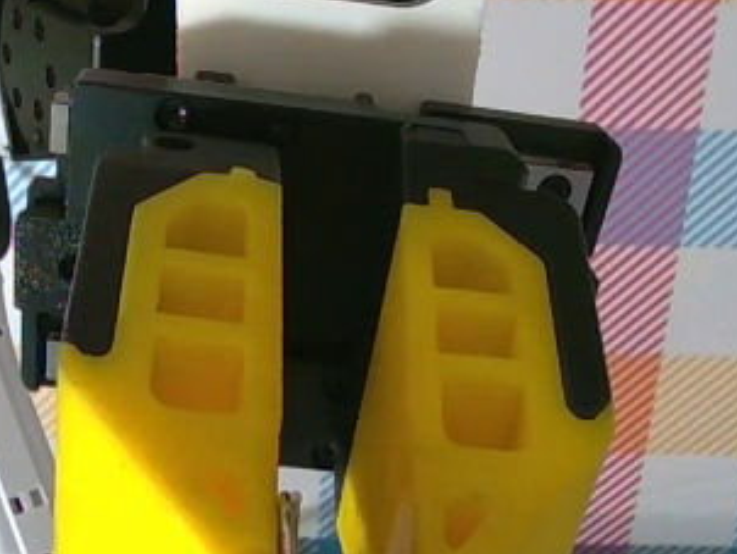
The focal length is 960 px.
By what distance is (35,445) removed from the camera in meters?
0.447

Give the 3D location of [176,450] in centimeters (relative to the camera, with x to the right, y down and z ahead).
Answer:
(-2.0, 1.8, 10.0)

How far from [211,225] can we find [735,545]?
2.678 feet

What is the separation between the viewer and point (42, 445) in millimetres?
450

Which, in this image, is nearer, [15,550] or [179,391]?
[179,391]

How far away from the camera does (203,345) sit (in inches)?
4.36

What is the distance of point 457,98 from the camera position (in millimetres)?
186

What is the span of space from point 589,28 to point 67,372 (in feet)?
2.083

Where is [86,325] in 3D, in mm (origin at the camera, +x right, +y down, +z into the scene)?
(-33, 6, 108)

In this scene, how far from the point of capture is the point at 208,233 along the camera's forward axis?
0.129 meters

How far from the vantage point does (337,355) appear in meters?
0.168

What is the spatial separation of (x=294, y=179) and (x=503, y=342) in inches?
1.85

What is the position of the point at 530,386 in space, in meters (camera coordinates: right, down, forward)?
(0.019, 0.013, 0.117)

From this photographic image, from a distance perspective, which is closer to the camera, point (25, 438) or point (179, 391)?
point (179, 391)

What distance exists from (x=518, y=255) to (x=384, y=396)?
0.027 metres

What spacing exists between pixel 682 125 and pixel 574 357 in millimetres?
631

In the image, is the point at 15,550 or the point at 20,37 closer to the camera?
the point at 20,37

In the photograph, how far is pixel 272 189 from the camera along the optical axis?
5.31 inches

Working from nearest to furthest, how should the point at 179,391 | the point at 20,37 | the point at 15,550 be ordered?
the point at 179,391 < the point at 20,37 < the point at 15,550

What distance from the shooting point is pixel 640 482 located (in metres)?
0.808

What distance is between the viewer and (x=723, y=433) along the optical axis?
0.799 metres

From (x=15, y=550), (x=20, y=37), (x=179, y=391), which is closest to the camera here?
(x=179, y=391)

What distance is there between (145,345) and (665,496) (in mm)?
776
